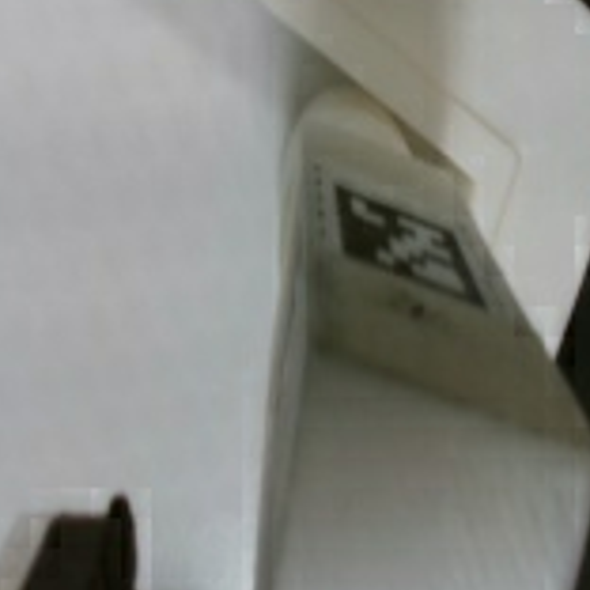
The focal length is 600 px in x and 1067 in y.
Operator: Next: the spot at <100, 202> or the point at <572, 270>, which is closer to the camera?
Robot: point at <572, 270>
Operator: Of the point at <569, 96> and the point at <448, 455>, which is a longer way from the camera?
Robot: point at <569, 96>
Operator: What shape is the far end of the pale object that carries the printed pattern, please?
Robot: The far end has a rounded corner on its left side.
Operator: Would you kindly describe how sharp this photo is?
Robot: Blurry and low resolution.
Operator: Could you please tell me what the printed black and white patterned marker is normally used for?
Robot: It is normally used as a visual tag that a camera can detect to identify or locate something.
Operator: I'd like to know the distance between the point at <141, 535> and the spot at <100, 202>. Measure in centimeters.
Robot: 5.4
